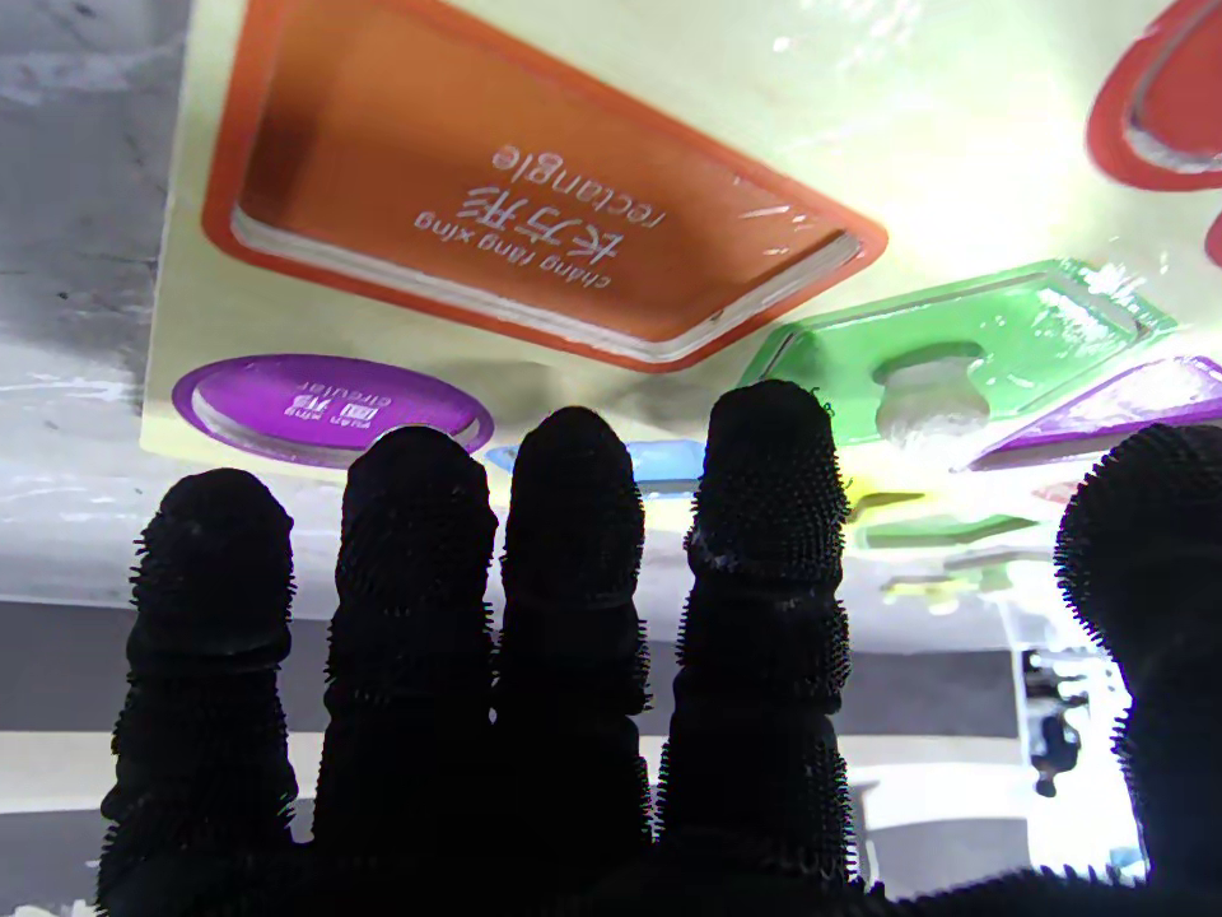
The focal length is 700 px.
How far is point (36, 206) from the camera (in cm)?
7.1
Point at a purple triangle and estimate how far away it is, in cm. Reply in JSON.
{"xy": [1132, 400], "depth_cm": 11.0}
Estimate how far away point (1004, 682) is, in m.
0.983
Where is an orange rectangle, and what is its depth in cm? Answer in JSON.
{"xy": [536, 215], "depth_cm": 6.8}
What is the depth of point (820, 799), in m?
0.088
